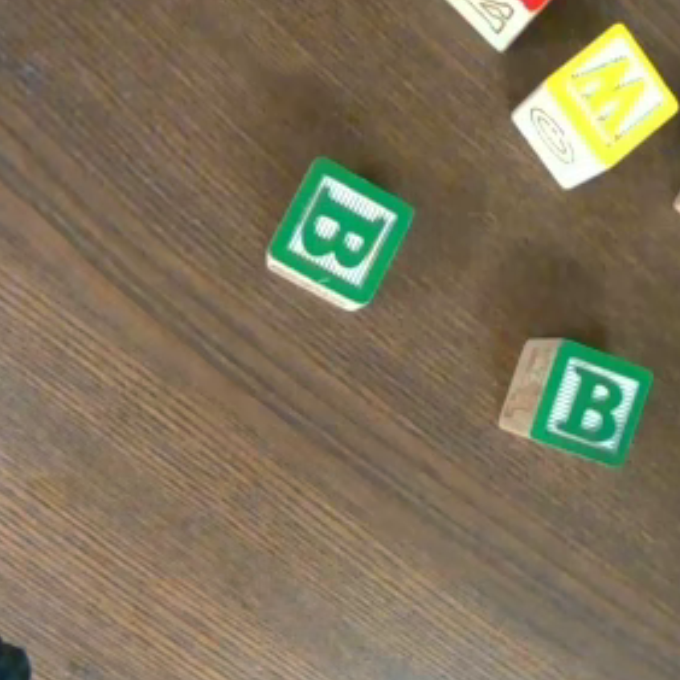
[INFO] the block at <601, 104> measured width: 39 millimetres
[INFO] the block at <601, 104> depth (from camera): 216 millimetres
